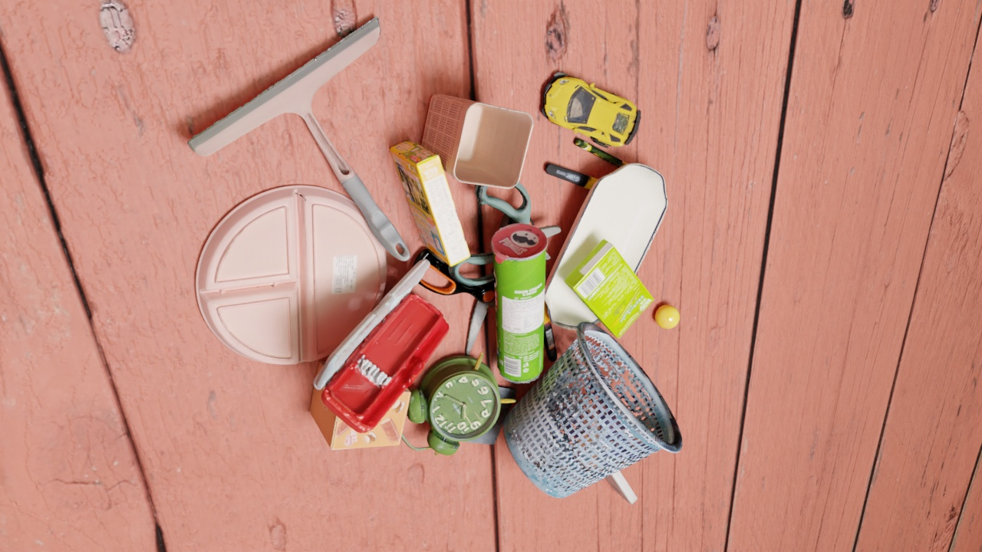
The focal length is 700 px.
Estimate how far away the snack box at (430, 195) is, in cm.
85.1
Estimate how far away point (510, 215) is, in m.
0.92
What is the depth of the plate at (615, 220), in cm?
103.6
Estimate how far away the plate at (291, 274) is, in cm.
83.8
